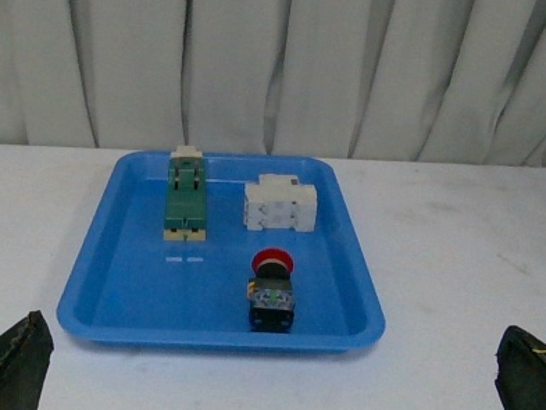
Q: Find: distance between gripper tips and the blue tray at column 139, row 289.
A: It measures 0.427 metres.
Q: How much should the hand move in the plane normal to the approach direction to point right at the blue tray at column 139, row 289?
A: It's 0.078 metres left and 0.258 metres down.
